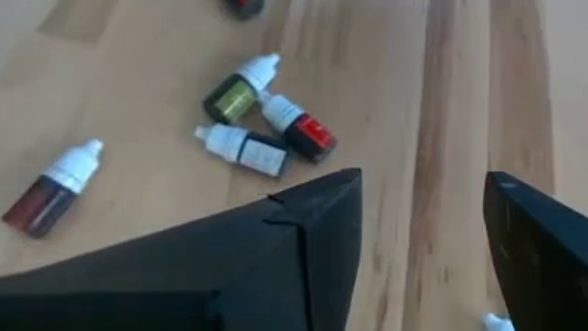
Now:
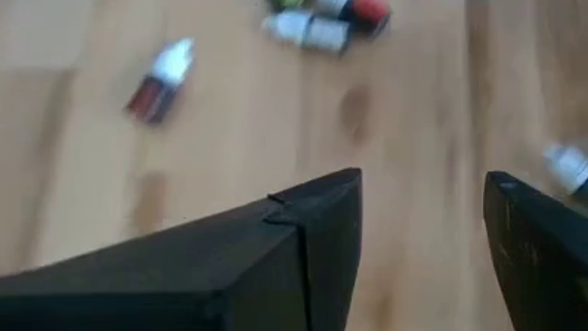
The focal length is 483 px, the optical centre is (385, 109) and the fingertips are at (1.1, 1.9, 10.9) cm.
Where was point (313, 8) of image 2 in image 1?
[252, 125]
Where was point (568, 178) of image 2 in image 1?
out of view
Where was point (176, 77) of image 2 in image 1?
[77, 182]
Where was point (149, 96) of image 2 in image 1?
[39, 202]
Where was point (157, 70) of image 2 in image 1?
[56, 171]
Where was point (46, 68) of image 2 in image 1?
out of view
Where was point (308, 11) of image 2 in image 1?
[245, 128]
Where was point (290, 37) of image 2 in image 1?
[222, 152]
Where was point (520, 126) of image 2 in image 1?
[461, 287]
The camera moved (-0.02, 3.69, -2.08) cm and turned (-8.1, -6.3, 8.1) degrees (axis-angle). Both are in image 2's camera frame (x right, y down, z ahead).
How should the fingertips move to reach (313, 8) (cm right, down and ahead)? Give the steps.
Match in image 1: (252, 125)
Lens distortion: small
With the camera's turn undone = (252, 125) rotated by (8.1, 6.3, -8.1) degrees = (306, 72)
Disparity in y = 72 - 8 = 64 px
Pixels from centre = 72 - 109 = -37 px
Depth = (focal length * move down - pixels from centre * move ahead) / disparity = (483 * 3.69 - (-37) * (-2.08)) / 64 = (1782.27 - 76.96) / 64 = 1705.31 / 64 = 26.6 cm
Right of the camera = (x - centre x) * depth / focal length = (313 - 385) * 26.6 / 483 = -4.0 cm
Down from the camera = (y - centre y) * depth / focal length = (8 - 109) * 26.6 / 483 = -5.6 cm
From the fingertips = (right, down, depth) - fingertips = (-4.0, -5.6, 26.6) - (1.1, 1.9, 10.9) = (-5.1, -7.5, 15.7) cm
If I closed now, would that point be between the fingertips? no
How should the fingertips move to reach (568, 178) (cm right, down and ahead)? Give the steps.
Match in image 1: out of view, so can't triangulate
Estimated depth ≈ 25.2 cm
Right of the camera = (x - centre x) * depth / focal length = (568 - 385) * 25.2 / 483 = 9.5 cm
Down from the camera = (y - centre y) * depth / focal length = (178 - 109) * 25.2 / 483 = 3.6 cm
From the fingertips = (right, down, depth) - fingertips = (9.5, 3.6, 25.2) - (1.1, 1.9, 10.9) = (8.4, 1.7, 14.3) cm
If I closed now, would that point be between the fingertips? no
